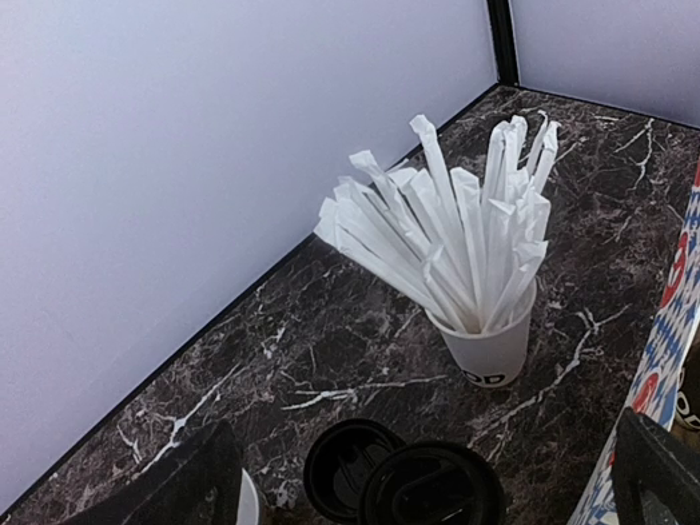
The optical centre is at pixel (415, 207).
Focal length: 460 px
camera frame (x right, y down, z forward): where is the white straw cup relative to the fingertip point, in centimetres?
[5.6, 6.5, 25.3]
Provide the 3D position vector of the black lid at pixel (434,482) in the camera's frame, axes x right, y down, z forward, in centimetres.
[1.1, 15.8, 23.1]
